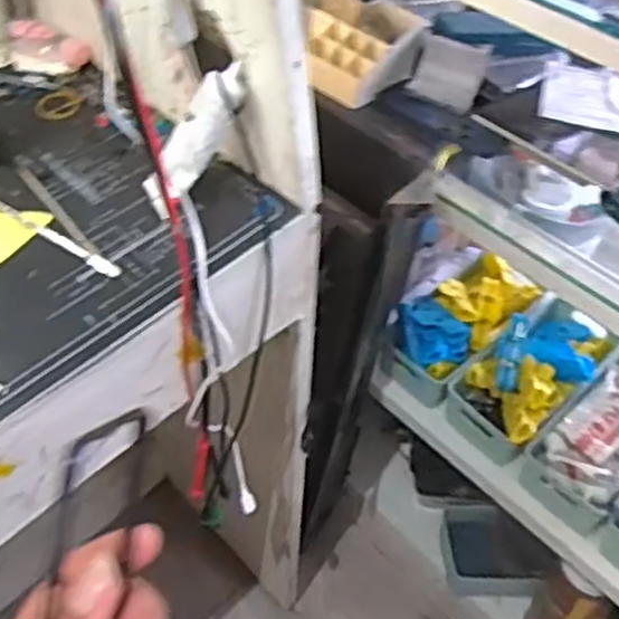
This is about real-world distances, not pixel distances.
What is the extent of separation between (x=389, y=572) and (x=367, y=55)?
2.399 ft

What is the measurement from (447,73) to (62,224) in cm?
57.2

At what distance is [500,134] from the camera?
3.045 feet

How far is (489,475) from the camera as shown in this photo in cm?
101.6

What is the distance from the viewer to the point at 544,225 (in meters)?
1.291

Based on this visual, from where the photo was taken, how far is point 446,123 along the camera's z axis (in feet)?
3.114

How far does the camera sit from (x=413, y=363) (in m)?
1.033

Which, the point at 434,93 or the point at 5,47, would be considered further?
the point at 434,93

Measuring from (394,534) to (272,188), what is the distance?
771 millimetres

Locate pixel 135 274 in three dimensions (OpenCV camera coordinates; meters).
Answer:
(-0.123, -0.026, 0.553)

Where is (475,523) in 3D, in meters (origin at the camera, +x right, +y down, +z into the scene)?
(0.229, 0.292, 1.201)

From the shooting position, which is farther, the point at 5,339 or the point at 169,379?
the point at 169,379

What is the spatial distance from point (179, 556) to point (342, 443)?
30.6 cm

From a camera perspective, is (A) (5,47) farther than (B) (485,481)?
No

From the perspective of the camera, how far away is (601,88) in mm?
961

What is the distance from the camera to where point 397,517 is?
124.8 cm

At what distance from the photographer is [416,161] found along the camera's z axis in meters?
0.790

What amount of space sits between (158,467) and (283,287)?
655 mm

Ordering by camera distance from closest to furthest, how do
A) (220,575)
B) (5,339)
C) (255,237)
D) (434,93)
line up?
(5,339) < (255,237) < (434,93) < (220,575)

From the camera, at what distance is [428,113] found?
960 mm

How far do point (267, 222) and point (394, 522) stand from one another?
2.559 ft

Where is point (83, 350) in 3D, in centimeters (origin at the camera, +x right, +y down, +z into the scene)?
(-14.6, 2.5, 50.7)

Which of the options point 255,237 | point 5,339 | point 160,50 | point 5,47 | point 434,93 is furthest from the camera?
point 434,93
